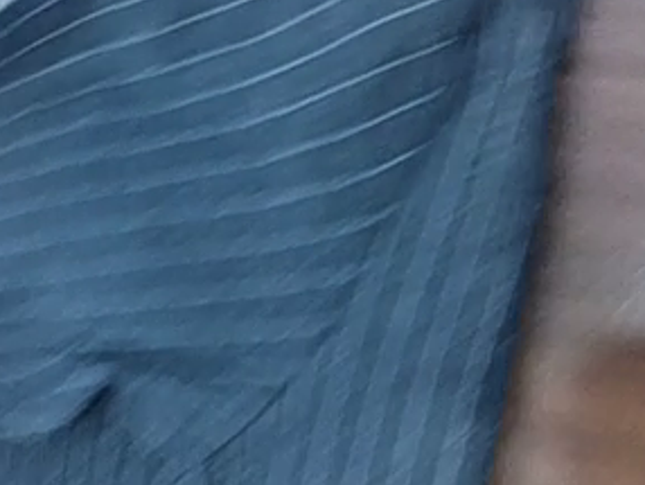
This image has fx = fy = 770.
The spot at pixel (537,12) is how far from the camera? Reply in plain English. About 19.2 centimeters.
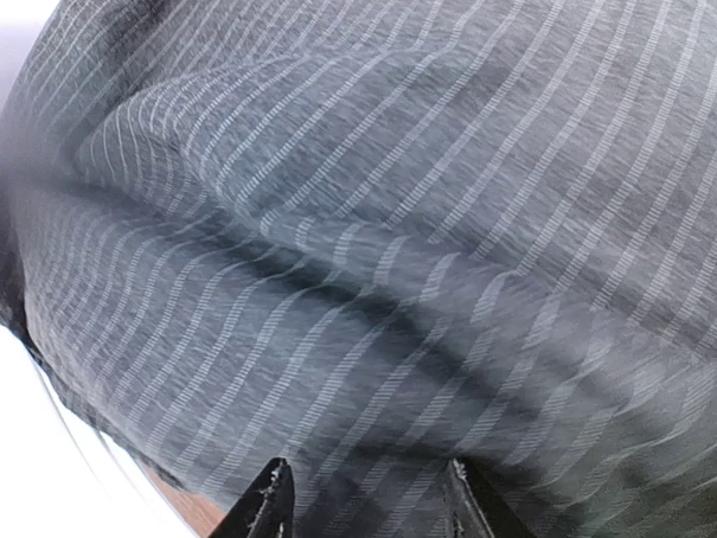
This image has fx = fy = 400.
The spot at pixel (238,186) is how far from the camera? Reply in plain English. About 13.3 centimeters.
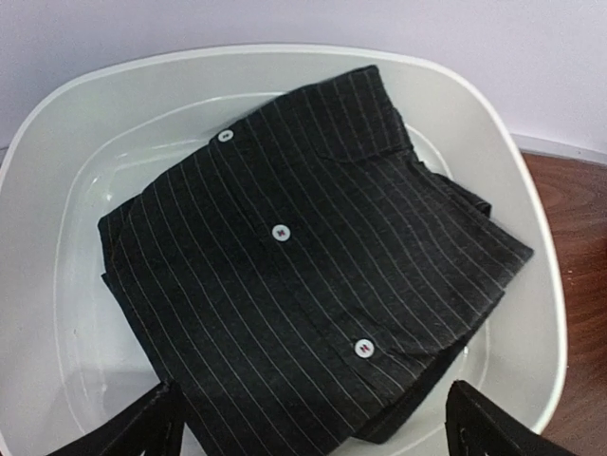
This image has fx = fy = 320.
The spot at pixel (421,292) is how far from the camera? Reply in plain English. About 19.8 centimeters.
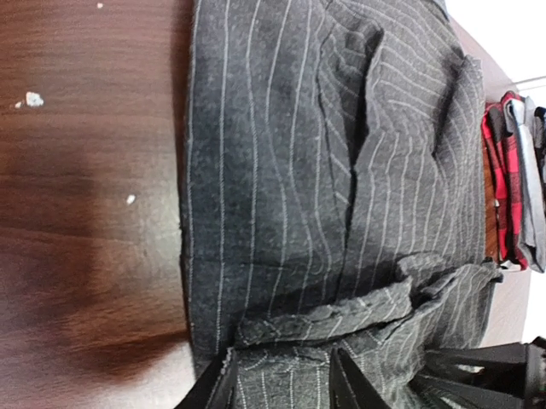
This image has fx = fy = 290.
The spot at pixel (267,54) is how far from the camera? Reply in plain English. About 9.6 centimeters.
